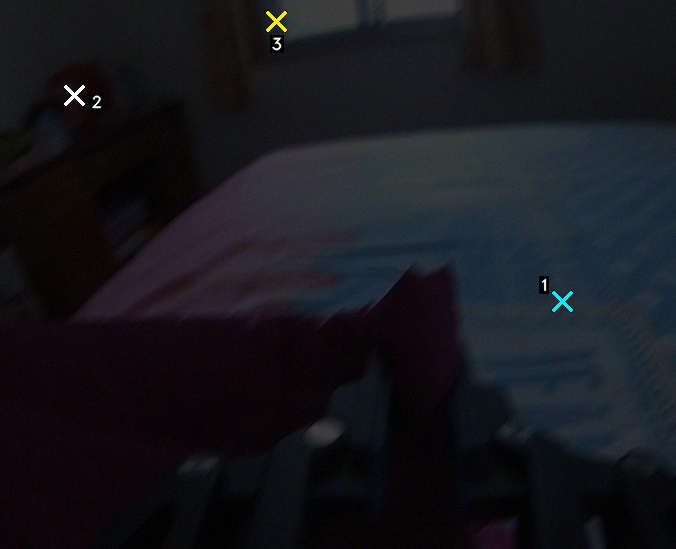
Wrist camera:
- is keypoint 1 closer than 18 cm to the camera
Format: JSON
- {"value": false}
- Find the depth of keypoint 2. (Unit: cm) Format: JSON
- {"value_cm": 162}
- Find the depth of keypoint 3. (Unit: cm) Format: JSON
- {"value_cm": 179}
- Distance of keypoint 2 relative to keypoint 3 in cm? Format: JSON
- {"value_cm": 110}
